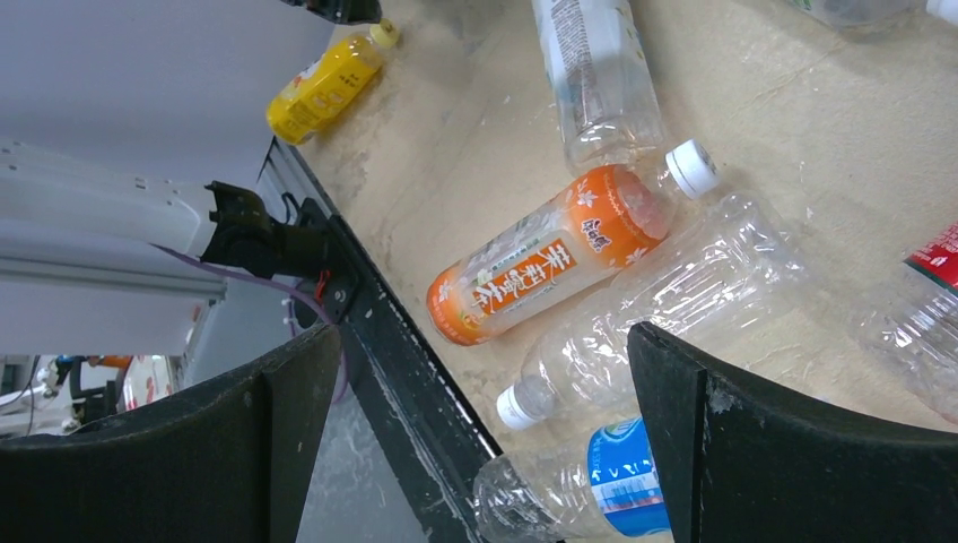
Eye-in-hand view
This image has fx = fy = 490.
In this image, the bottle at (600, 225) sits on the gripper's right.
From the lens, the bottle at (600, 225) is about twenty-eight centimetres away.
